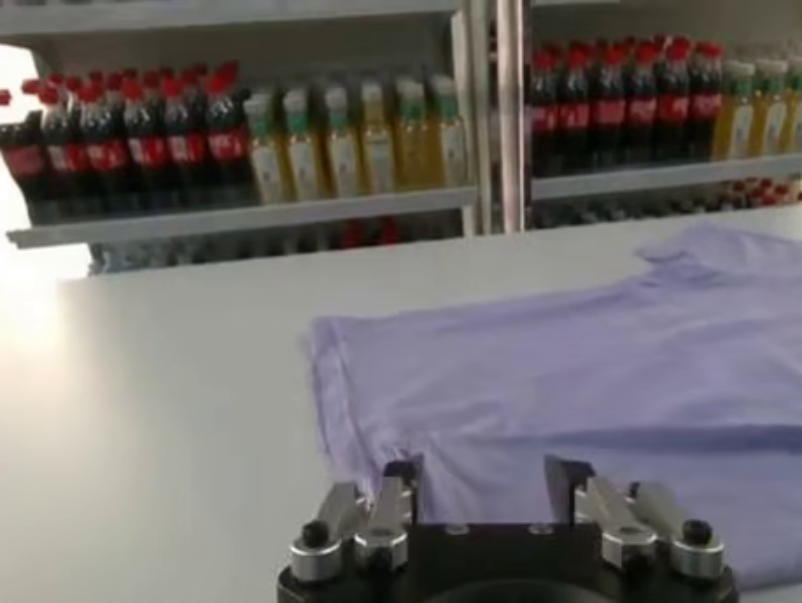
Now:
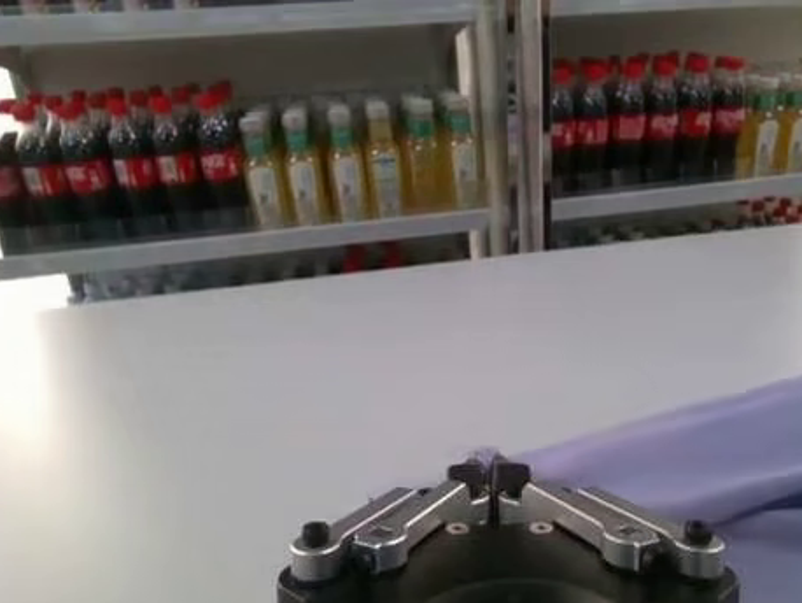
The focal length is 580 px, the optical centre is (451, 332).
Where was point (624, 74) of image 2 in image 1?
[606, 59]
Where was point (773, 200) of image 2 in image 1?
[754, 181]
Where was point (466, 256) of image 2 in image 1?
[459, 233]
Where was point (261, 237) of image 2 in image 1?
[265, 212]
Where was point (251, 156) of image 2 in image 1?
[254, 137]
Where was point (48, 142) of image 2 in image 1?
[69, 122]
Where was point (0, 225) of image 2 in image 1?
[29, 199]
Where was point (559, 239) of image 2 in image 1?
[545, 217]
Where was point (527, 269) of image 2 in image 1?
[485, 246]
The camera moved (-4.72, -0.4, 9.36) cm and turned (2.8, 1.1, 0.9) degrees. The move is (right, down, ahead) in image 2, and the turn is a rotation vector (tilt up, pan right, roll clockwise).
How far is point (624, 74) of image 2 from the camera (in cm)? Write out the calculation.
Match in image 1: (606, 59)
Lens distortion: small
With the camera's turn undone = (606, 59) rotated by (-2.8, -1.1, -0.9) degrees = (587, 92)
Shift in x = 587 - 624 = -37 px
Pixels from centre = 587 - 451 = 136 px
Depth = (focal length * move right - pixels from centre * move ahead) / shift = (580 * (-4.72) - 136 * 9.36) / (-37) = (-2737.6 - 1272.96) / (-37) = -4010.56 / (-37) = 108.4 cm
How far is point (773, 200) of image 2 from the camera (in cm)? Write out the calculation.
Match in image 1: (754, 181)
Lens distortion: small
With the camera's turn undone = (754, 181) rotated by (-2.8, -1.1, -0.9) degrees = (734, 208)
Shift in x = 734 - 773 = -39 px
Pixels from centre = 734 - 451 = 283 px
Depth = (focal length * move right - pixels from centre * move ahead) / shift = (580 * (-4.72) - 283 * 9.36) / (-39) = (-2737.6 - 2648.88) / (-39) = -5386.48 / (-39) = 138.1 cm
